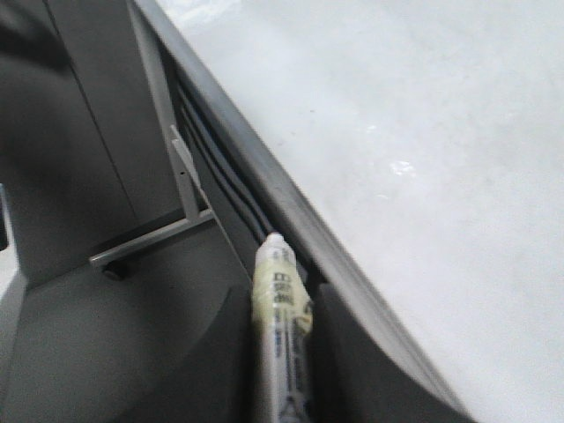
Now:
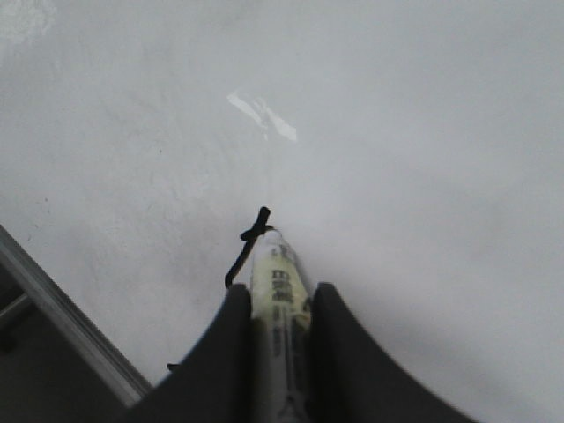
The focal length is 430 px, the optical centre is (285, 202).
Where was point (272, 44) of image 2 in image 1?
out of view
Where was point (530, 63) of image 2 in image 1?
out of view
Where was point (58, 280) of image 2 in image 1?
[302, 183]
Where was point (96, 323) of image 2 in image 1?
[332, 227]
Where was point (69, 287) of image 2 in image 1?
[311, 191]
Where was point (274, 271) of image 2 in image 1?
moved
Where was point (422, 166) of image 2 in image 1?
out of view
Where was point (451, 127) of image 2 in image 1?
out of view
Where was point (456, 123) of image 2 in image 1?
out of view
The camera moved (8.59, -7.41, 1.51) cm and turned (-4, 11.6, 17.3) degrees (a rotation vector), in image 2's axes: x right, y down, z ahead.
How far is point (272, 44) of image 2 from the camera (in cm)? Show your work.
Same point in image 1: out of view, so can't triangulate
Estimated depth ~ 18.5 cm
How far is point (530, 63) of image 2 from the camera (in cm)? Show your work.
Same point in image 1: out of view, so can't triangulate
Estimated depth ~ 13.9 cm
